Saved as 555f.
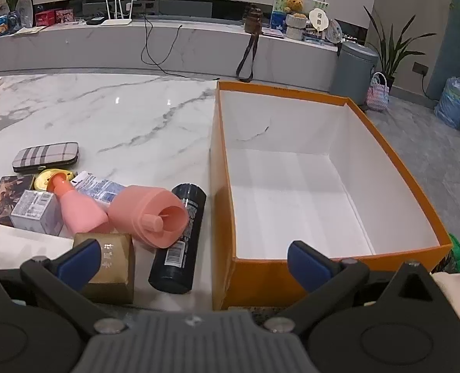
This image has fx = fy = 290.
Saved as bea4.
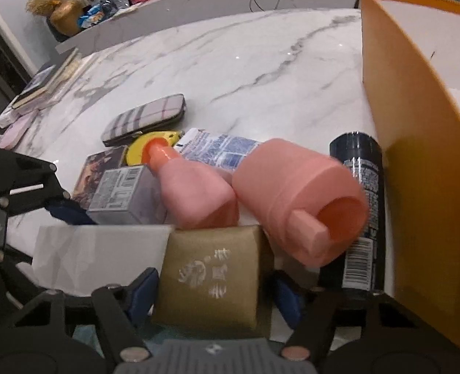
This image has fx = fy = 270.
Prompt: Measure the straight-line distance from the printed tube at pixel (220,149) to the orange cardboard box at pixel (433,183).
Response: 16.4 centimeters

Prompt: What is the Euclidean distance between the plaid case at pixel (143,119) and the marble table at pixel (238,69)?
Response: 14.9 centimeters

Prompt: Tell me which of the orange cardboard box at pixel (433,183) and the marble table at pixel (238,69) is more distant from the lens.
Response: the marble table

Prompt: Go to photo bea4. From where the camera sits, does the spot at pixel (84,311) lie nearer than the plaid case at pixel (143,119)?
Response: yes

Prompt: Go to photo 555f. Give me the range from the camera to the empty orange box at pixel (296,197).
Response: 40.2 centimeters

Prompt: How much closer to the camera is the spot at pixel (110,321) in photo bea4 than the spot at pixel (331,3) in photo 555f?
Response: 159.3 centimeters

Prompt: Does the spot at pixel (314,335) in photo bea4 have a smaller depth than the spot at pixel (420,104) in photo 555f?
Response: yes

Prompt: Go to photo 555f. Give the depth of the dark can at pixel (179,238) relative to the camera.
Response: 28.4 centimeters

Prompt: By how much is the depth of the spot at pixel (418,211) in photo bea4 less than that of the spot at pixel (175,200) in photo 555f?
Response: 15.0 centimeters

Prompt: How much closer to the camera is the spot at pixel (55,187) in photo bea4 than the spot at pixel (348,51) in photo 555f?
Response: 130.6 centimeters

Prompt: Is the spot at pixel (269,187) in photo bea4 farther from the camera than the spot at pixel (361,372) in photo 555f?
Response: yes

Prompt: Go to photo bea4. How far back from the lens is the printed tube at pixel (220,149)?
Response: 22.6 centimeters

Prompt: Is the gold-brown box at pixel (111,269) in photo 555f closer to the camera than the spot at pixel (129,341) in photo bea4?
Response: no

